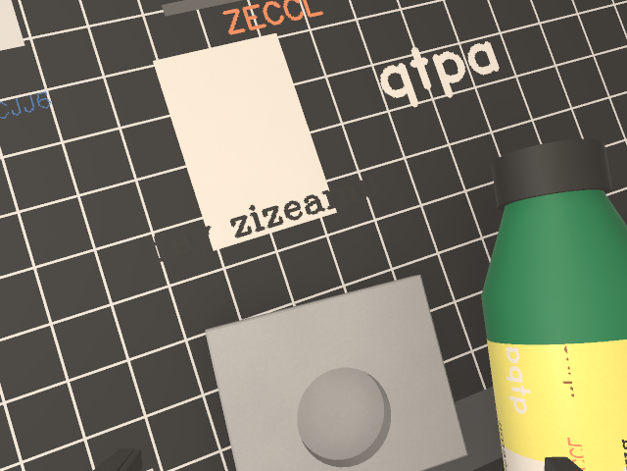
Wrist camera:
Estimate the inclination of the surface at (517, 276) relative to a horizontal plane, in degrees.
67

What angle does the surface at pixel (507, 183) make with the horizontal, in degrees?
80

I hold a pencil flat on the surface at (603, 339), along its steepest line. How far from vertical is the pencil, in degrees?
72

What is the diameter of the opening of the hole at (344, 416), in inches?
1

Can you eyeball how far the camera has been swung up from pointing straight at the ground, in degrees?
11

